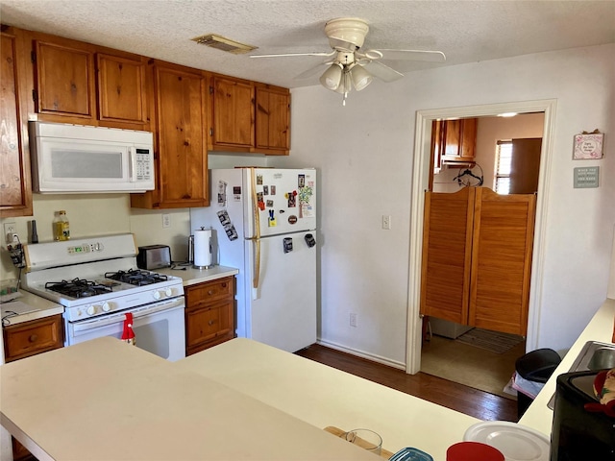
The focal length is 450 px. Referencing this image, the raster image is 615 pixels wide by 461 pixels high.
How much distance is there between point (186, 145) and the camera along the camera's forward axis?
320 cm

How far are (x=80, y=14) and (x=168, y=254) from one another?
172 cm

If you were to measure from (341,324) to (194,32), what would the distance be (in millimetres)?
2564

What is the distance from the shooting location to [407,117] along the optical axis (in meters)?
3.30

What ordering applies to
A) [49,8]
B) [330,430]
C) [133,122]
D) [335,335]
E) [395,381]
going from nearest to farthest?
1. [330,430]
2. [49,8]
3. [133,122]
4. [395,381]
5. [335,335]

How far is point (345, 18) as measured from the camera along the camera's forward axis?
84.0 inches

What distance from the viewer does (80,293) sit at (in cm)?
247

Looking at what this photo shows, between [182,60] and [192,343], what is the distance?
6.30ft

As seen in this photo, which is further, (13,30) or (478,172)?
(478,172)

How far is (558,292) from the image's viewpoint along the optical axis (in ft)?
9.26

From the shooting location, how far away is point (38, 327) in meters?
2.28

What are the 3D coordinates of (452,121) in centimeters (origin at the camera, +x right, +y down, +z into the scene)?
(152, -114, 470)

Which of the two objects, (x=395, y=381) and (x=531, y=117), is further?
(x=531, y=117)

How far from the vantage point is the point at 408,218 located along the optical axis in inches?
133

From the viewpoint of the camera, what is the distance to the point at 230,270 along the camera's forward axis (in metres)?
3.33

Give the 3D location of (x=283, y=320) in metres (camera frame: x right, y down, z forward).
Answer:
(-0.19, 0.72, 3.59)

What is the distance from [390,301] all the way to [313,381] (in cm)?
217

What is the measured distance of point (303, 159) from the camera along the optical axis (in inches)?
155

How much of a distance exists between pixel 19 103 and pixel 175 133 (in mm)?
967

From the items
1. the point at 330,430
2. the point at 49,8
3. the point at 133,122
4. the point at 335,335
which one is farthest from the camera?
the point at 335,335

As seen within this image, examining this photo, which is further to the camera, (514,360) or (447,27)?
(514,360)

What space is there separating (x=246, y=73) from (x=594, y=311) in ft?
9.28

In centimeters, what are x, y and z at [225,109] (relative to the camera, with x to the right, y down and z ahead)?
(-63, -93, 344)
